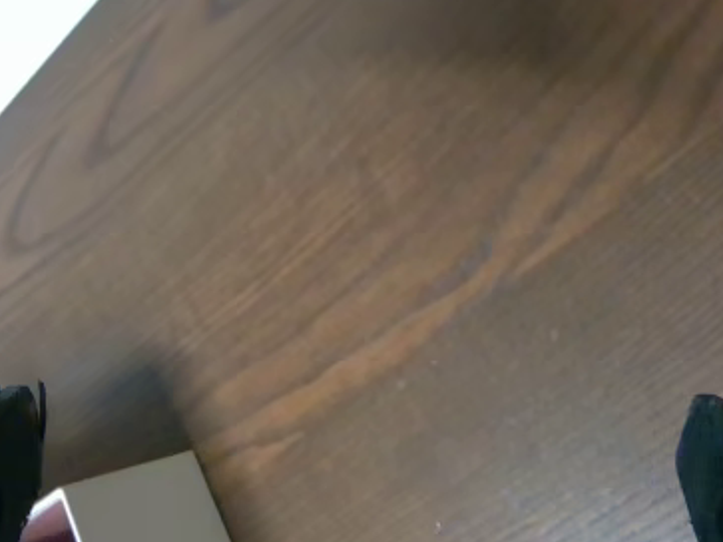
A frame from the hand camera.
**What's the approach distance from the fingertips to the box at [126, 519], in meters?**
0.148 meters

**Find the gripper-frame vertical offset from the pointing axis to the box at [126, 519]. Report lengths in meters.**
Down 0.197 meters

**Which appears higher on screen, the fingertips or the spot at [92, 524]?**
The fingertips

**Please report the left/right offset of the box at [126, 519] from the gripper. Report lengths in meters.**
Left 0.114 meters

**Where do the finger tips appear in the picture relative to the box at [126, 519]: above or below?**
Above

